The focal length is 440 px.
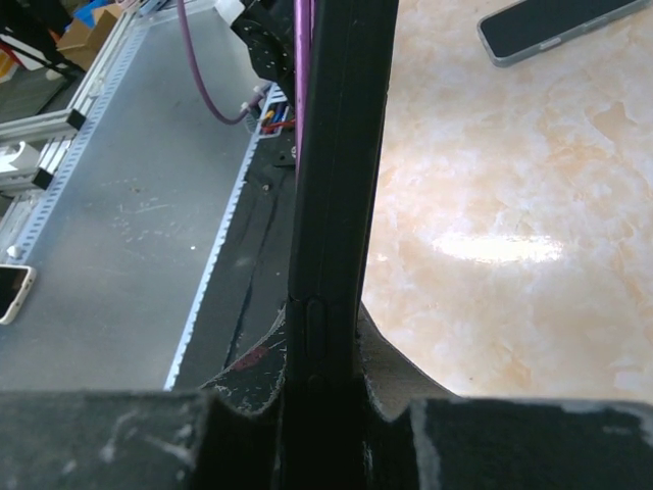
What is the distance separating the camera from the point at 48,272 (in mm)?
605

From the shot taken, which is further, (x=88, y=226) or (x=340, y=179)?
(x=88, y=226)

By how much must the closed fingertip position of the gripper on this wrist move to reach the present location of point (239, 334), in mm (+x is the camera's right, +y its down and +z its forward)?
(-84, 64, 277)

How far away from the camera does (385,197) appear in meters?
0.431

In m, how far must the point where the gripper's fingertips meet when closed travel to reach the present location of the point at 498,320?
0.228

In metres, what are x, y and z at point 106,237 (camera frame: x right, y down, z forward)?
(-0.287, -0.010, 0.584)

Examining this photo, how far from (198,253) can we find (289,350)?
44.5 centimetres

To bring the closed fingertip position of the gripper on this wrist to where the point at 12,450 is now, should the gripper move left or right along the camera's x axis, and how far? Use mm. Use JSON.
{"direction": "left", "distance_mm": 24}

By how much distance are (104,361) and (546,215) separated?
1.527 feet

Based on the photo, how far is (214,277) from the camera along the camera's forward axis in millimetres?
471

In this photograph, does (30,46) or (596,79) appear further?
(30,46)

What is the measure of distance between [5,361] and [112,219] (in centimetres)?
21.6

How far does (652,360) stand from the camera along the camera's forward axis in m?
0.278

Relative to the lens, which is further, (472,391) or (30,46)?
(30,46)

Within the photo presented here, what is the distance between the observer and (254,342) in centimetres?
41.5

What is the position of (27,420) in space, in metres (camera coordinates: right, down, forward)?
(-0.023, 0.013, 0.034)

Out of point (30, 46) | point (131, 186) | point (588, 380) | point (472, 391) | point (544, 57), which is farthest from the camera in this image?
point (30, 46)

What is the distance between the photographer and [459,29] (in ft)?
1.613

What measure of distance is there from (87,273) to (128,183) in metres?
0.136

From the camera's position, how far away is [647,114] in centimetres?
35.4

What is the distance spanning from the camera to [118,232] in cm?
57.9

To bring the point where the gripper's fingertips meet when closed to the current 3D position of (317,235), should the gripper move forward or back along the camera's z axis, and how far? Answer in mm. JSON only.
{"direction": "back", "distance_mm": 78}

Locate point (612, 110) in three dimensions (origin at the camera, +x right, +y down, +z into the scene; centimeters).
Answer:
(24.6, -11.5, 36.9)

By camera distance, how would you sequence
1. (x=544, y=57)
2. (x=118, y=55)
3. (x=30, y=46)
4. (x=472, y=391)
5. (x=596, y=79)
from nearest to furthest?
(x=472, y=391) → (x=596, y=79) → (x=544, y=57) → (x=118, y=55) → (x=30, y=46)

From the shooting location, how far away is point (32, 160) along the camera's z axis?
0.768 m

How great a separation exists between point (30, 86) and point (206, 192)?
3235 millimetres

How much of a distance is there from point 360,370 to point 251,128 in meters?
0.516
